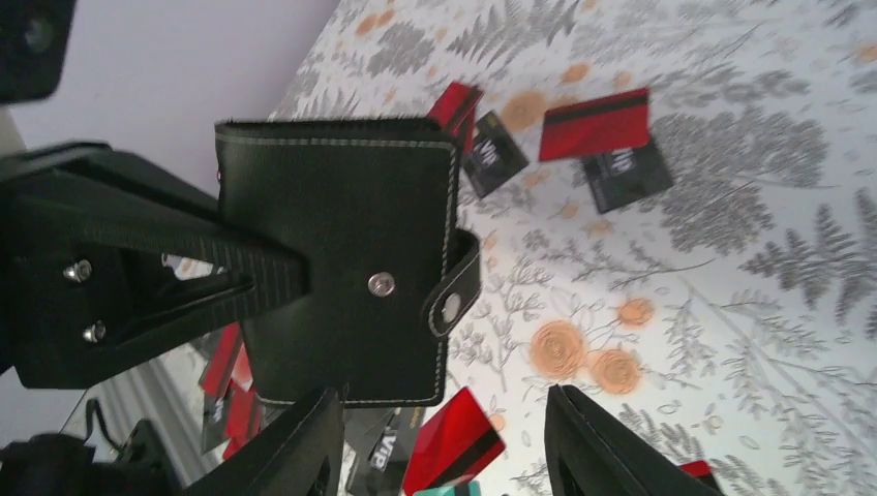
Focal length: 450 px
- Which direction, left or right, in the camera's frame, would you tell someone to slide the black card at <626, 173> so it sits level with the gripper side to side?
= left
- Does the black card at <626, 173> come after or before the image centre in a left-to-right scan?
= after
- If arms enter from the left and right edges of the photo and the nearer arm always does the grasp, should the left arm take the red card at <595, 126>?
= no
